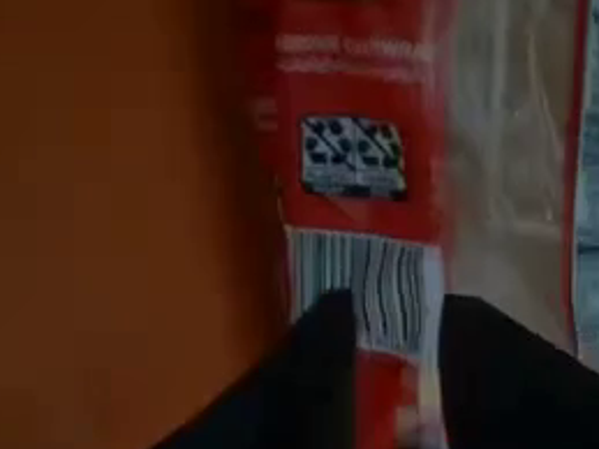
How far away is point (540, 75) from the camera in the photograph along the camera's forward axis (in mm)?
130

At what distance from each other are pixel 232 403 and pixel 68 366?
0.083 m

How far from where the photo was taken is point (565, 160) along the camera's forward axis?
5.19 inches

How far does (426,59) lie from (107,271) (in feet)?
0.249

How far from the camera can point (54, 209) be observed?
5.60 inches

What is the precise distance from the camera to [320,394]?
0.239 feet

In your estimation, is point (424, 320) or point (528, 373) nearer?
point (528, 373)

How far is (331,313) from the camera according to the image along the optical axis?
95 millimetres

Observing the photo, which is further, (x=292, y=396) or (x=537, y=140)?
(x=537, y=140)

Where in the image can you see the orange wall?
(10, 123)

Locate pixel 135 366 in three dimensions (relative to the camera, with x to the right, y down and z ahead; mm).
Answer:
(-34, 30, 160)

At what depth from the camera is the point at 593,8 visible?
12.3cm

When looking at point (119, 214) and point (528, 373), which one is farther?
point (119, 214)

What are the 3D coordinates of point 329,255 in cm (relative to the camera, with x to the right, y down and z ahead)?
(0.6, 0.6, 15.2)

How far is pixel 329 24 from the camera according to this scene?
5.45 inches

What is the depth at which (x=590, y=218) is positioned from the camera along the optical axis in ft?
0.436

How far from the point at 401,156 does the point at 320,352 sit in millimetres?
67

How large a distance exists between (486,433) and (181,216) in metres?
0.105
